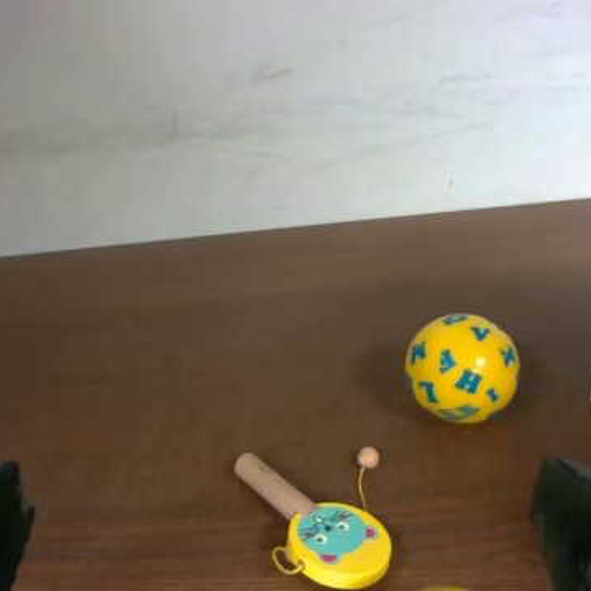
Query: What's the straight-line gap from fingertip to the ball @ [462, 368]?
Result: About 24.2 centimeters.
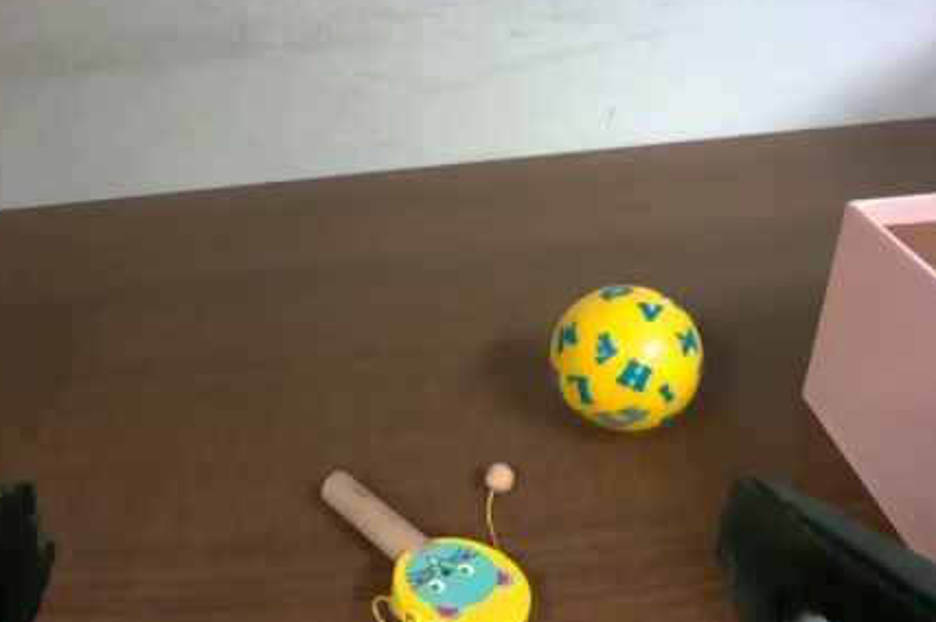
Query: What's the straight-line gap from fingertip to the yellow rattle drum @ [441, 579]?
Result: About 18.6 centimeters.
